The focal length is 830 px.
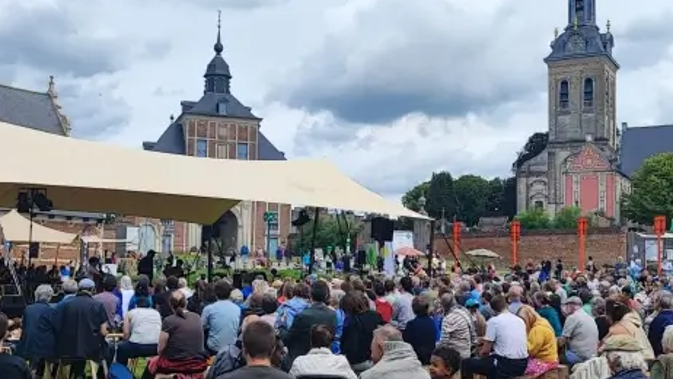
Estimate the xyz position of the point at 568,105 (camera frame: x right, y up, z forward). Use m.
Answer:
(19.00, 6.83, 67.24)

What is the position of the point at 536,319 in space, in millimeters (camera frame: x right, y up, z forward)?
(2015, -1311, 8190)

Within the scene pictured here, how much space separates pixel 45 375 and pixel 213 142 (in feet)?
190

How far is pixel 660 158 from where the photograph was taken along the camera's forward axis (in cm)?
5421

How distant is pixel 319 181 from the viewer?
15.2m

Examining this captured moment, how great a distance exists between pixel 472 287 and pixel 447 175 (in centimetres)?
6821

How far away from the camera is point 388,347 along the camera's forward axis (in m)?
4.53

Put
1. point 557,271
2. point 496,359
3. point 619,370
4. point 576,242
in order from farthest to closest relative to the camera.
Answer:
point 576,242 → point 557,271 → point 496,359 → point 619,370

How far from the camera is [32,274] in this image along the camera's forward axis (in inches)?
703

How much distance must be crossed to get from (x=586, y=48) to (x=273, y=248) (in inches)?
1198

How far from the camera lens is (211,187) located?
13390 mm

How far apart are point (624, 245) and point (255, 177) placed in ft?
105

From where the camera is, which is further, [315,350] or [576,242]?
[576,242]

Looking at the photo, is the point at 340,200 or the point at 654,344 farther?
the point at 340,200

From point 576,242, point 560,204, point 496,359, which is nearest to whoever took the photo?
point 496,359

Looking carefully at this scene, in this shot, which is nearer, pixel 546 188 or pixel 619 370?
pixel 619 370

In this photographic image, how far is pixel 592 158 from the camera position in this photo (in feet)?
202

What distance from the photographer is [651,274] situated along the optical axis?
21.0m

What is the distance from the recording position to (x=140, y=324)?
8.50 metres

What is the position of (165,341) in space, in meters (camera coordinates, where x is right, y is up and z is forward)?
(-1.40, -1.25, 6.76)

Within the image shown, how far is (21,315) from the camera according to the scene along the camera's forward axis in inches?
398

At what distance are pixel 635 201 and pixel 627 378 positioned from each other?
175ft

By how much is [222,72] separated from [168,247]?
52.5 ft
